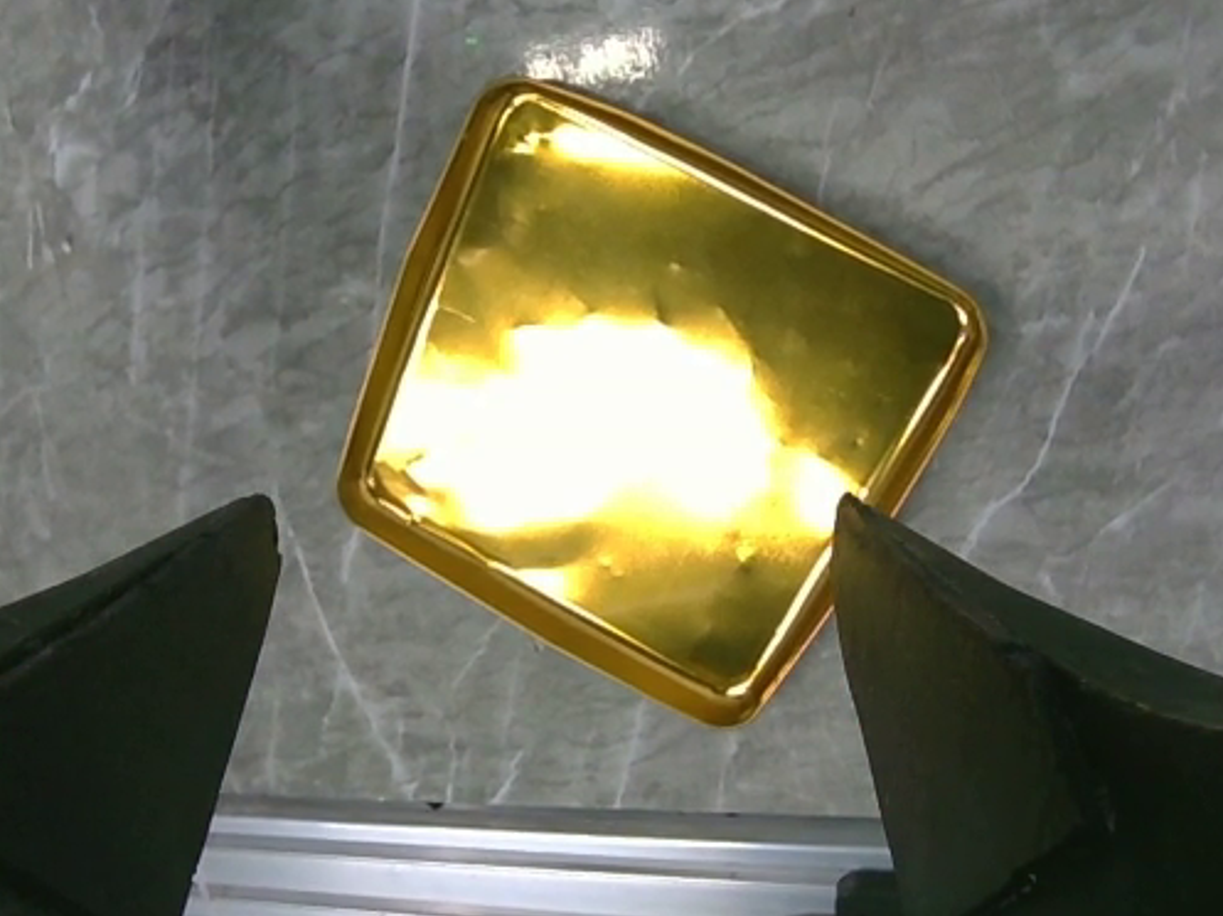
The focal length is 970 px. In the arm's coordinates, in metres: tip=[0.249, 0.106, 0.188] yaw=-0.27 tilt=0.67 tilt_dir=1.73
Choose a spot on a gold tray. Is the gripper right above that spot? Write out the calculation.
Gold tray: at (643, 365)
Going straight down, the gripper lands at: (742, 317)
Error right in the image ≈ -0.032 m
Error up in the image ≈ -0.018 m
Image right, in the arm's axes = (cos(yaw), sin(yaw)) = (cos(-0.27), sin(-0.27)) = (0.964, -0.267)
Image up, in the arm's axes = (-sin(yaw), cos(yaw)) = (0.267, 0.964)
Move = error right × image right + error up × image up = -0.032 × (0.964, -0.267) + (-0.018) × (0.267, 0.964) = (-0.036, -0.009) m
Goal = tip + move = (0.249, 0.106) + (-0.036, -0.009) = (0.213, 0.097) m
Length of the move = √((-0.036)² + (-0.009)²) = 0.037 m
Lined up (within 0.02 m)? 0.037 ≥ 0.02, so no
